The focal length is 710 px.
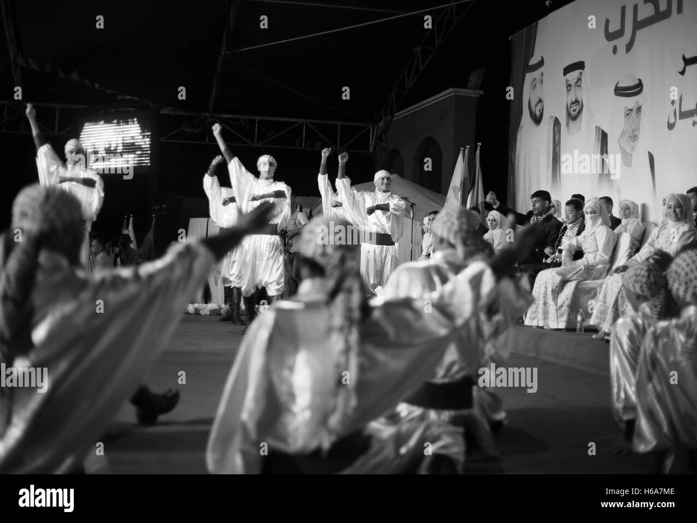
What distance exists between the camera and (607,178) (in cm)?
918

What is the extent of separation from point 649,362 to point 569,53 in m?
7.82

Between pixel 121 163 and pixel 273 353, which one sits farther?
pixel 121 163

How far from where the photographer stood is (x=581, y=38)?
9.76m

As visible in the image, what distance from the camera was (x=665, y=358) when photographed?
3.16 metres

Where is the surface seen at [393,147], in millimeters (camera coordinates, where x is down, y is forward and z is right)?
(-2579, 16034, 1014)

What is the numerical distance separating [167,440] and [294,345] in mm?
1436

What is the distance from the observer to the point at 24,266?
7.30ft

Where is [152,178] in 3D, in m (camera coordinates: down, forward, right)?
(-1.54, 13.17, -3.65)

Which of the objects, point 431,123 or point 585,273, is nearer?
point 585,273

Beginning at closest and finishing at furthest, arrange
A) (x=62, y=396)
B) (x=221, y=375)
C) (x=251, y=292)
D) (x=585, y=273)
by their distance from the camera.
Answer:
1. (x=62, y=396)
2. (x=221, y=375)
3. (x=585, y=273)
4. (x=251, y=292)

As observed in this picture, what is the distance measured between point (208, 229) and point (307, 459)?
9.43 metres

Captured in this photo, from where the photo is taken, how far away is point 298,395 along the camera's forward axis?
240 cm

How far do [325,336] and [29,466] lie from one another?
104 centimetres

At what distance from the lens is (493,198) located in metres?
7.52

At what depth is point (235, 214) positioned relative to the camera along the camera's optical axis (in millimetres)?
9051

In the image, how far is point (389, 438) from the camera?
106 inches

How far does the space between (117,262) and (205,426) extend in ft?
33.2

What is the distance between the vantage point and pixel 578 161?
979 cm

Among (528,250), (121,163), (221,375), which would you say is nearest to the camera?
(528,250)

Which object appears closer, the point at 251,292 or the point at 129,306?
the point at 129,306

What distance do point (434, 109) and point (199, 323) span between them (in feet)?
23.2

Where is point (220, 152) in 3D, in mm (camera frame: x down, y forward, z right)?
(-2405, 15617, -2833)
